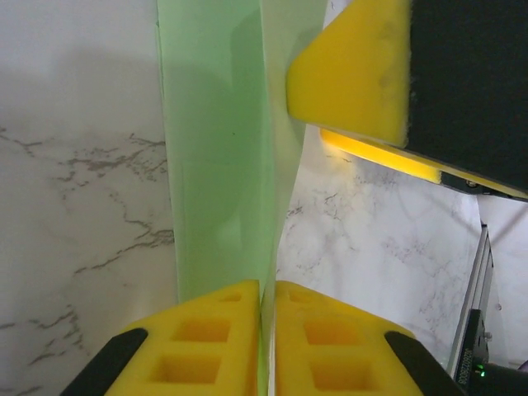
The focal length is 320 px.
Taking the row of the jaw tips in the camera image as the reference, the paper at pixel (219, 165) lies above it.
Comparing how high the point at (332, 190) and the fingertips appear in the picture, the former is higher.
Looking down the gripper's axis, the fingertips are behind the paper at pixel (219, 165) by 2.0 cm.
